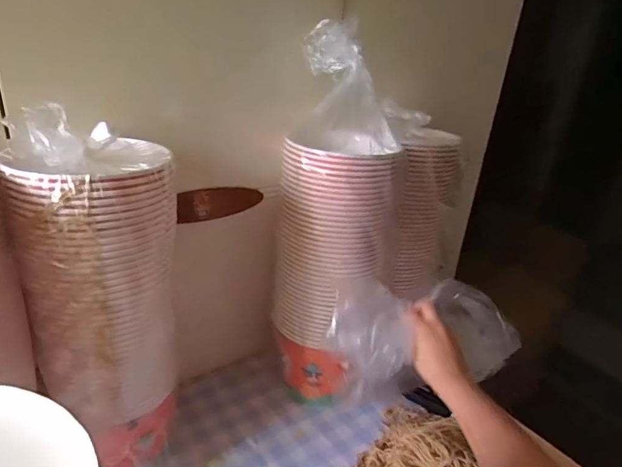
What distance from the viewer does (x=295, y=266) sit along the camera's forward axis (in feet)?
2.180

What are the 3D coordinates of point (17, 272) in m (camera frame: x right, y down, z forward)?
(-0.289, 0.038, 0.430)

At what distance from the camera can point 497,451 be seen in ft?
1.431

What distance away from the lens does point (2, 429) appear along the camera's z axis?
0.503 ft

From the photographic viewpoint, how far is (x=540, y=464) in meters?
0.409

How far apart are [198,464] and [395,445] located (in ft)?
0.929

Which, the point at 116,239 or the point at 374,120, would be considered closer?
the point at 116,239

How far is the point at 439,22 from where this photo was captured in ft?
3.522

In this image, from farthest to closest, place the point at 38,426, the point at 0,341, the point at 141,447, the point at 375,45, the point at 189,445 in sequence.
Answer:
the point at 375,45, the point at 189,445, the point at 141,447, the point at 0,341, the point at 38,426

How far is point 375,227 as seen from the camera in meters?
0.622

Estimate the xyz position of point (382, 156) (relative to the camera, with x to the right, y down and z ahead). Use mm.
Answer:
(94, -101, 589)

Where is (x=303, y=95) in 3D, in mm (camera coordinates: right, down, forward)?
(-14, -252, 813)

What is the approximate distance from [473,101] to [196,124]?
2.094ft

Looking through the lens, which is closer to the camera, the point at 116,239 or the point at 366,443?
the point at 116,239

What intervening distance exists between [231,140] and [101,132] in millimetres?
466

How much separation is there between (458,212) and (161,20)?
2.614 feet

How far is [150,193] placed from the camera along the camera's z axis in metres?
0.448

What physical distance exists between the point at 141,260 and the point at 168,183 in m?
0.085

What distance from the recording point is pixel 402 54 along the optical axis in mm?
1179

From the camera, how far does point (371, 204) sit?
0.599 m

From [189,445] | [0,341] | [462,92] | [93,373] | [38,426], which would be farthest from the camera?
[462,92]

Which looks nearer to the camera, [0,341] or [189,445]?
[0,341]

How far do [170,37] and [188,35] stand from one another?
0.114 ft
